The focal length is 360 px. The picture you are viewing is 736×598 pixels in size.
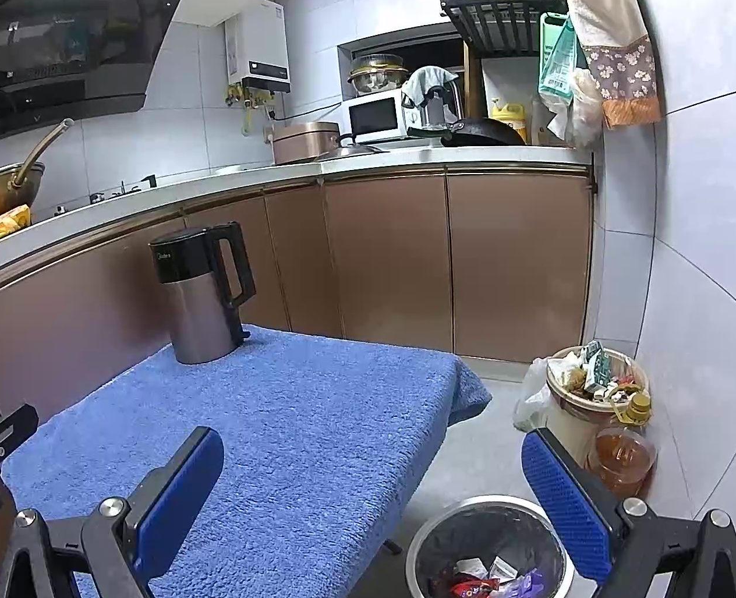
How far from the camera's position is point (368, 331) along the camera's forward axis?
4.533 feet

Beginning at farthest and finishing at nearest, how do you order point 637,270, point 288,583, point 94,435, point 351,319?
point 351,319, point 637,270, point 94,435, point 288,583

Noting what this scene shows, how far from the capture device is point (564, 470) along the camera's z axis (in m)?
0.078

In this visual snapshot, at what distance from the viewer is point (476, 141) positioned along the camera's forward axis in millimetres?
1027

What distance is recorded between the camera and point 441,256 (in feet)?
3.768

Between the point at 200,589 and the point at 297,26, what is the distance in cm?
224.5

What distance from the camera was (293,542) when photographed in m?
0.257

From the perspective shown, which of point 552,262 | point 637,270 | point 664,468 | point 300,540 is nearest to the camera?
point 300,540

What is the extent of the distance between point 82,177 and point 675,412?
174.5cm

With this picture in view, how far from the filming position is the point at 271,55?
1.440m

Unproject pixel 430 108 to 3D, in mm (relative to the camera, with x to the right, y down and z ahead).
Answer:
(254, -807, 1338)

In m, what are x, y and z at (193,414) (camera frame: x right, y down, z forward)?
(-0.257, 0.165, 0.460)

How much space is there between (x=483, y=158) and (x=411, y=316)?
602mm

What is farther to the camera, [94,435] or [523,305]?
[523,305]

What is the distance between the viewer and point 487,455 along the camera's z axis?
2.940 feet

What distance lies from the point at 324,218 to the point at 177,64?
0.992 m

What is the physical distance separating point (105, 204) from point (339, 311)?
3.218 feet

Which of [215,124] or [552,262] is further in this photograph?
[215,124]

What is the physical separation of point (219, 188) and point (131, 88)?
2.236 ft

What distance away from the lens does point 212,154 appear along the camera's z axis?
4.659ft

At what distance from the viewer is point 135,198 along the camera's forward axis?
0.613 metres

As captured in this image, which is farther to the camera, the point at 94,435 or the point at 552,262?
the point at 552,262

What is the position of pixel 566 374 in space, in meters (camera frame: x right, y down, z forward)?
(0.481, 0.175, 0.759)
